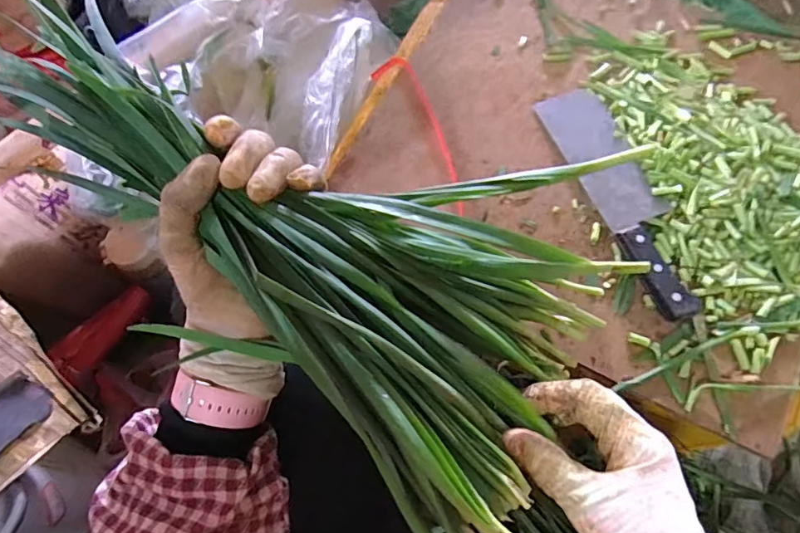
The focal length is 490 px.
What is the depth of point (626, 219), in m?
0.483
